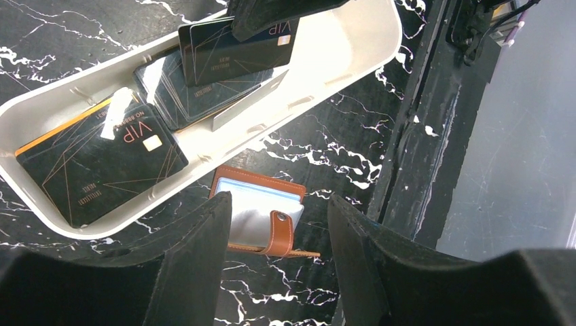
Am I, at my fingertips, closer than 40 centimeters to the white tray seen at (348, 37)? Yes or no?

yes

So how far away from us is the brown card holder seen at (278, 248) in this picture?

25.0 centimeters

